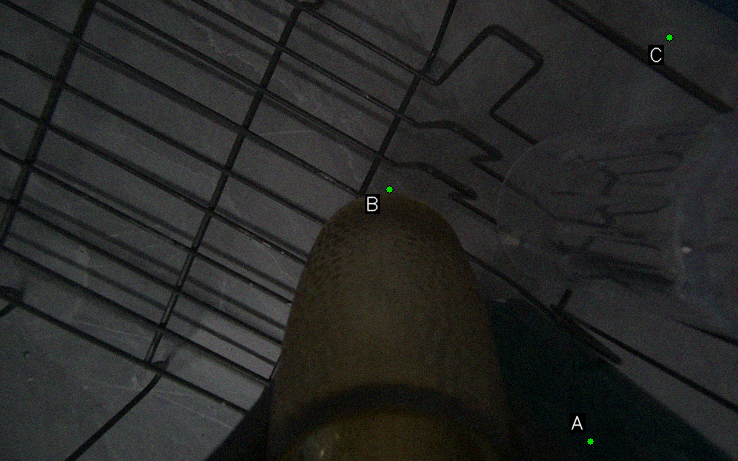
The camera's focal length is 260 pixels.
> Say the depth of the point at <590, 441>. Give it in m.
~0.076 m.
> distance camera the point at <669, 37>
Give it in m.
~0.186 m.
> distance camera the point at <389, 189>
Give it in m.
~0.177 m.
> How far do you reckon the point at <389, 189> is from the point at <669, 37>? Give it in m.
~0.228 m.
